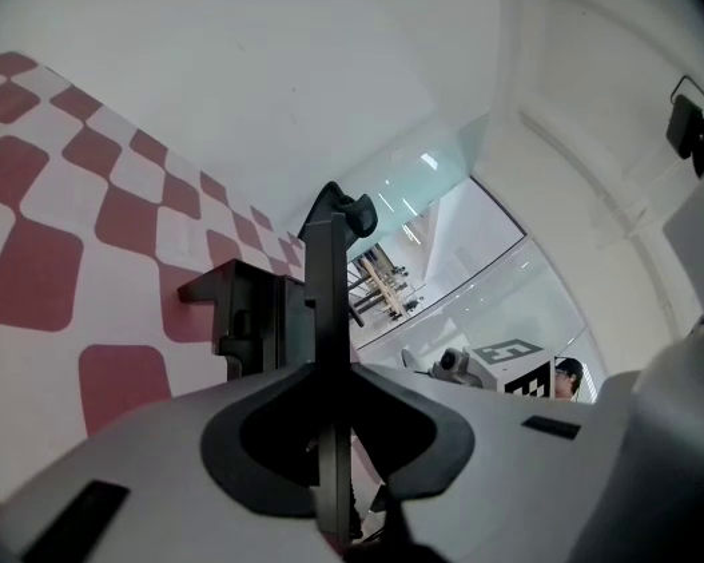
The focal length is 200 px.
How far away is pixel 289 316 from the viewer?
0.15m

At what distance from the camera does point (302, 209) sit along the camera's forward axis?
130.8 centimetres

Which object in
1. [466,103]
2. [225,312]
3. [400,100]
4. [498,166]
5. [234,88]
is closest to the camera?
[225,312]

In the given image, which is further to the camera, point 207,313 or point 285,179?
point 285,179

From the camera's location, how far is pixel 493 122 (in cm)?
168.8

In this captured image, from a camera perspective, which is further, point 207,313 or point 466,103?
point 466,103

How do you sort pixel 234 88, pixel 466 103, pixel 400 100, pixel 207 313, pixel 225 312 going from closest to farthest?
pixel 225 312, pixel 207 313, pixel 234 88, pixel 400 100, pixel 466 103

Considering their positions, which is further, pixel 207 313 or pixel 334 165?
pixel 334 165

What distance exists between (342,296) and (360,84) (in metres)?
1.16

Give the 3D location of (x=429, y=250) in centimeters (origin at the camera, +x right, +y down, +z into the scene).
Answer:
(158.8, -61.1, 398.3)

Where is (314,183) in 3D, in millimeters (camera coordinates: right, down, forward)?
(-231, -618, 1169)

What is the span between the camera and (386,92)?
0.82 metres

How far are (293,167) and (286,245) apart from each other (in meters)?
0.75

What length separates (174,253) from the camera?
0.17 metres

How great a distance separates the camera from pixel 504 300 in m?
1.79

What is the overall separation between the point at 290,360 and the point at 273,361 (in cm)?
1.5

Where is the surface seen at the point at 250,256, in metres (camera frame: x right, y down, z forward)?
(-0.174, -0.042, 0.319)

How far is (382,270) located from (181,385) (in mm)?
3989

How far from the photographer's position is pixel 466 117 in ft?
3.86

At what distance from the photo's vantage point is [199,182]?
27.5 cm

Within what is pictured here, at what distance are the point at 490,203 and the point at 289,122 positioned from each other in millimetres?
2235

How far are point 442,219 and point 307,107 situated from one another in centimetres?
298.0

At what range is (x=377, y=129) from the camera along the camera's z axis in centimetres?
101.9
